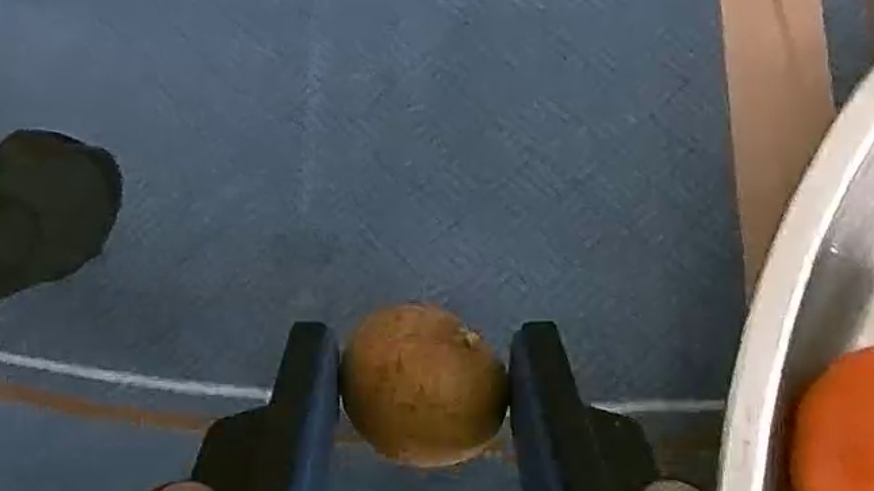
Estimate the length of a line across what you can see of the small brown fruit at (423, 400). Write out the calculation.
True size ≈ 2.6 cm
Edges: (423, 303), (423, 468)
Apparent size = 468 − 303 = 165 px
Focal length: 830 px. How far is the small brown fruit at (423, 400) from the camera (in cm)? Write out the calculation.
Depth = focal length × true size ÷ apparent size = 830 × 2.6 ÷ 165 = 13.1 cm
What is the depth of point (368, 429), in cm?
12.3
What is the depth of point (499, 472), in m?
0.150
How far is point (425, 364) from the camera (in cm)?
12.1
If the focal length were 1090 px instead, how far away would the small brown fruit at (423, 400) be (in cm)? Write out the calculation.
Depth = focal length × true size ÷ apparent size = 1090 × 2.6 ÷ 165 = 17.2 cm
